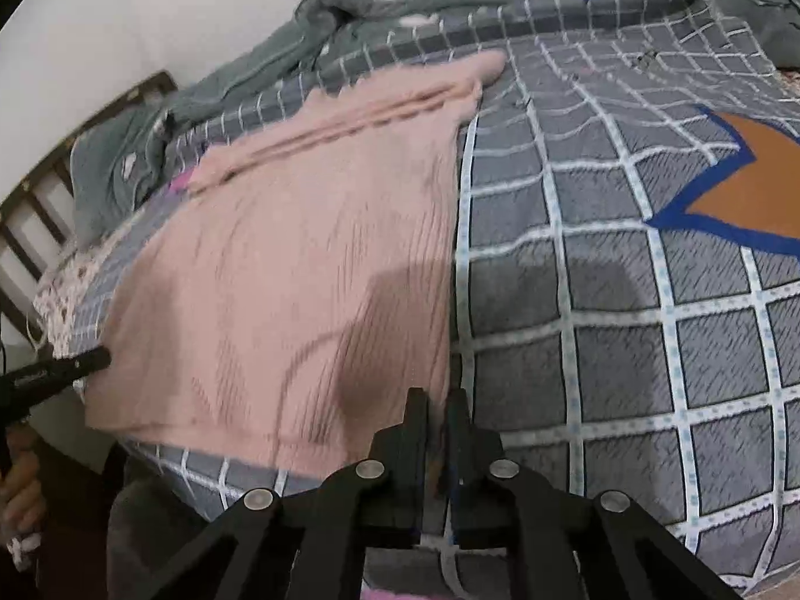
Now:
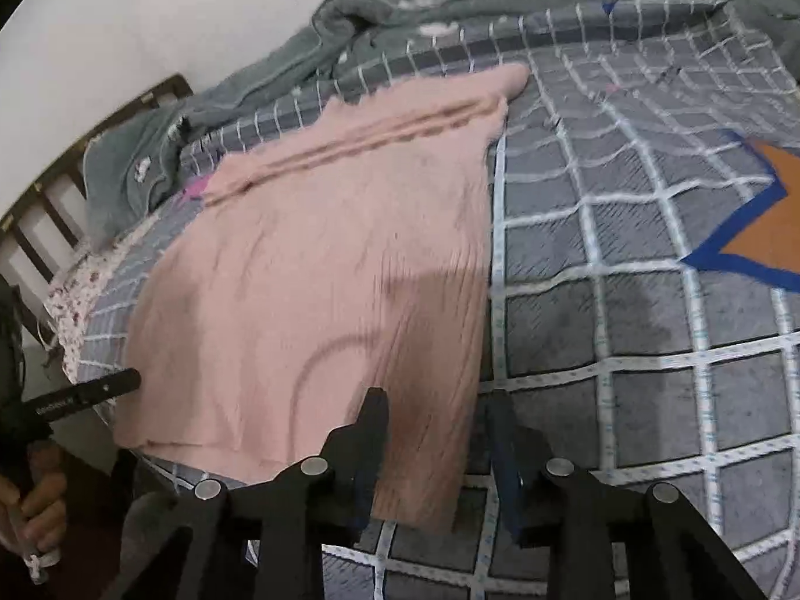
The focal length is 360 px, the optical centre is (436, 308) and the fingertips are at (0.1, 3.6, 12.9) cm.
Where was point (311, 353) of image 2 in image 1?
[286, 329]
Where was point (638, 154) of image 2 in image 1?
[603, 126]
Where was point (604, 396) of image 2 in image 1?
[569, 351]
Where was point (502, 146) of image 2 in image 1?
[474, 125]
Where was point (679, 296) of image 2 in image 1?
[644, 254]
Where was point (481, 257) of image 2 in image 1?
[446, 225]
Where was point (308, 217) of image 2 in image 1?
[285, 200]
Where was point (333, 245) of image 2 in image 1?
[308, 225]
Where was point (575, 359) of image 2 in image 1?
[539, 316]
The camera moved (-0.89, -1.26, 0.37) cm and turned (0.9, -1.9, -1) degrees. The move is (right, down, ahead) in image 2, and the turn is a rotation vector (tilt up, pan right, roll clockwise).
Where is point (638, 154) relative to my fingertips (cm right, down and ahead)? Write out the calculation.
Match in image 1: (603, 126)
Lens distortion: too large to triangulate
Depth by eye ≈ 15.2 cm
Right of the camera ≈ 10.4 cm
Down from the camera ≈ -8.0 cm
Offset = (right, down, depth) − fingertips = (10.4, -8.0, 15.2) − (0.1, 3.6, 12.9) = (10.3, -11.6, 2.3) cm
Would closing now pinch that exact spot? no
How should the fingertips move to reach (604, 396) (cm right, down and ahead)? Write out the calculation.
Match in image 1: (569, 351)
Lens distortion: too large to triangulate
Depth by eye ≈ 11.2 cm
Right of the camera ≈ 5.8 cm
Down from the camera ≈ 3.0 cm
Offset = (right, down, depth) − fingertips = (5.8, 3.0, 11.2) − (0.1, 3.6, 12.9) = (5.7, -0.6, -1.7) cm
Would closing now pinch that exact spot? no
